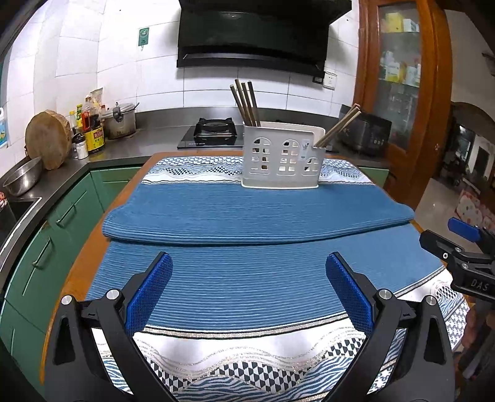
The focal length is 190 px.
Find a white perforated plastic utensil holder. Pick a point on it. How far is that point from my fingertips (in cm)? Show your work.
Where the fingertips would meet: pixel (249, 249), depth ≈ 13.1 cm
White perforated plastic utensil holder: pixel (281, 158), depth ≈ 39.9 cm
Forward = object depth - fingertip depth = 39.9 - 13.1 = 26.8 cm
Right of the fingertips ≈ 6.8 cm
Down from the fingertips ≈ -12.3 cm
Straight-line distance = sqrt(forward^2 + right^2 + down^2) = sqrt(26.8^2 + 6.8^2 + (-12.3)^2) = 30.3 cm
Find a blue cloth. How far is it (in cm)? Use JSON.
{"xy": [227, 288], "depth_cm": 23.2}
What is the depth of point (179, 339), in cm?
16.3
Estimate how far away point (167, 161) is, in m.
0.542
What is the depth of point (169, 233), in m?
0.284
